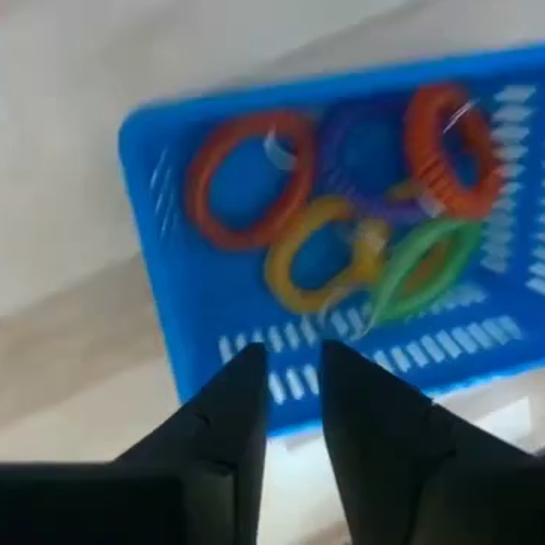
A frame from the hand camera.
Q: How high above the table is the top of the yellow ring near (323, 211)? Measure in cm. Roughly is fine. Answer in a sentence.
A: It reaches 2cm.
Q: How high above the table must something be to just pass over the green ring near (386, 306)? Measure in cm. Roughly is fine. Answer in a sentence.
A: Its top is 4cm up.
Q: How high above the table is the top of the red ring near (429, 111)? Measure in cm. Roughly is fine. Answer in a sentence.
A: It reaches 4cm.
